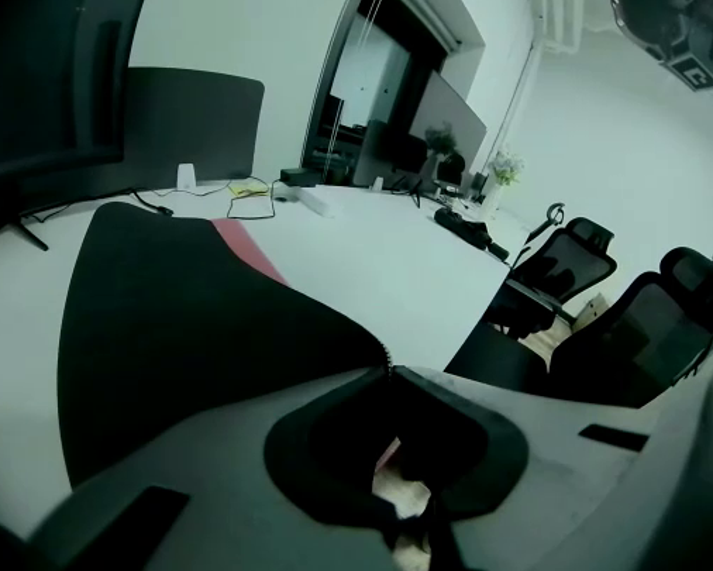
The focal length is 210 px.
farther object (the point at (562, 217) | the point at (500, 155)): the point at (562, 217)
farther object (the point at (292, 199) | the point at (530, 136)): the point at (530, 136)
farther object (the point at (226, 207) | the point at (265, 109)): the point at (265, 109)
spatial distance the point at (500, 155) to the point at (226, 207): 108.4 centimeters
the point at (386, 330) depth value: 24.8 centimeters
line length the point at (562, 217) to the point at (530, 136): 129.7 centimeters
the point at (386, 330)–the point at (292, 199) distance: 41.5 centimeters
